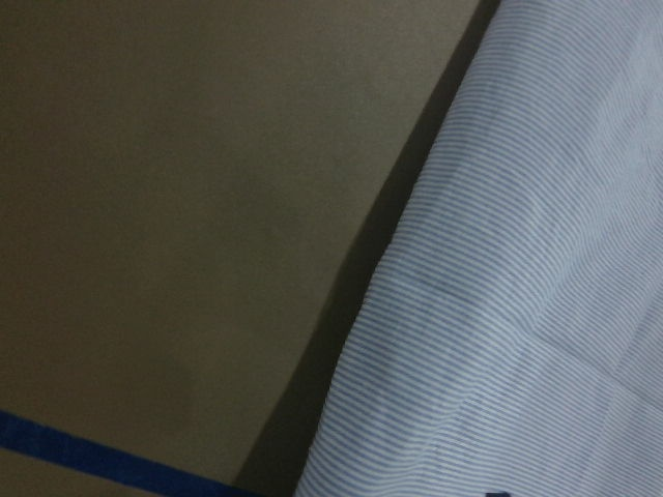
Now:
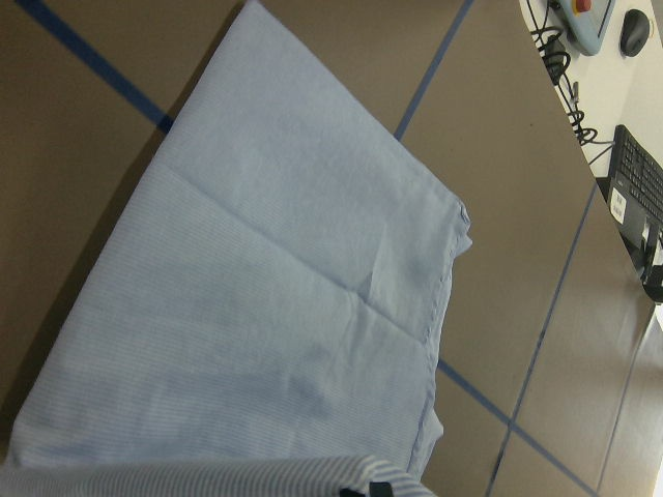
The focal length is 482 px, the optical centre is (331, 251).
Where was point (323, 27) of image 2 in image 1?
out of view
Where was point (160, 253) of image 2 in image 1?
out of view
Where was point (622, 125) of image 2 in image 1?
out of view
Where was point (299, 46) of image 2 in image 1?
out of view
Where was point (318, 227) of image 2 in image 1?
out of view
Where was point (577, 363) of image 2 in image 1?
out of view
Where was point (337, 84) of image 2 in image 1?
out of view
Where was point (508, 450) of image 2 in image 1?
out of view
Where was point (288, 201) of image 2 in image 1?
out of view
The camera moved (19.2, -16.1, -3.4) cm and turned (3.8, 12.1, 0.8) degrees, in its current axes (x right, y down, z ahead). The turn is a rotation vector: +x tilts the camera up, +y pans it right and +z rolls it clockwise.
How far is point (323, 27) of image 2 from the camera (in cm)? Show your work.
Match in image 1: out of view, so can't triangulate
Depth by eye: about 37.9 cm
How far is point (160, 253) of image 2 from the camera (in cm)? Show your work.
Match in image 1: out of view, so can't triangulate
Depth by eye: about 30.1 cm
